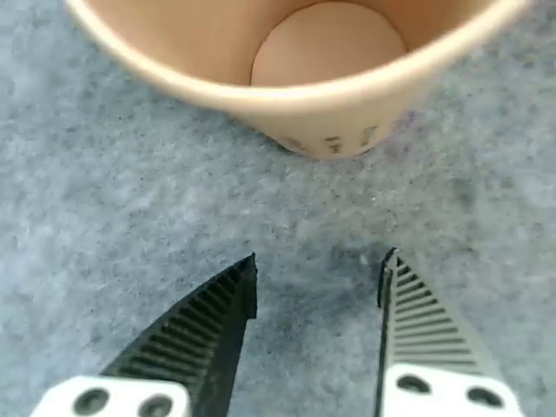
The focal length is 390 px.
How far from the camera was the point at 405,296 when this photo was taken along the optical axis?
10.2 cm

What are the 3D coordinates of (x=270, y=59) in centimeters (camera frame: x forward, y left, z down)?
(13.6, 0.2, -5.1)

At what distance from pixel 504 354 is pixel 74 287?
0.148 metres

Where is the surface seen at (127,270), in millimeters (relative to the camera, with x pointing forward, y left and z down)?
(142, 54, 23)

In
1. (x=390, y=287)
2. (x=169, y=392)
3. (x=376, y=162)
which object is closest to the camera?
(x=169, y=392)

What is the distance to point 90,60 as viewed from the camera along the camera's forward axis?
14.8cm

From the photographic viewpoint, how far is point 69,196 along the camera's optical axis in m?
0.147

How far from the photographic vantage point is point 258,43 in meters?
0.135

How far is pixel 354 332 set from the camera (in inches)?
5.08

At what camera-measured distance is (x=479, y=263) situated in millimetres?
122

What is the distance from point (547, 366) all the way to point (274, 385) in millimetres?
85

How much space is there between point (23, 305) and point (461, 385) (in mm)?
151

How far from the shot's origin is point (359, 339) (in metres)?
0.129

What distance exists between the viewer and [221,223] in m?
0.137

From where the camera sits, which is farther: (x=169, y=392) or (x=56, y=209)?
(x=56, y=209)

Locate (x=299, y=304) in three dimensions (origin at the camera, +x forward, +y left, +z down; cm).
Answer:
(13.2, -0.8, 3.3)

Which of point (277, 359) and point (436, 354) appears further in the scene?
point (277, 359)

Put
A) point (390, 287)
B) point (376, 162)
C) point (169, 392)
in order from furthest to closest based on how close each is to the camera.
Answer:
point (376, 162)
point (390, 287)
point (169, 392)

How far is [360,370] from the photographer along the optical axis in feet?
0.421

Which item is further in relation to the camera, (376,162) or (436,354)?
(376,162)

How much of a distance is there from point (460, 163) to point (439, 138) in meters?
0.010

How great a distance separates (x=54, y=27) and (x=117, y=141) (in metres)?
0.053

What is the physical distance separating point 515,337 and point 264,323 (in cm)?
7.9
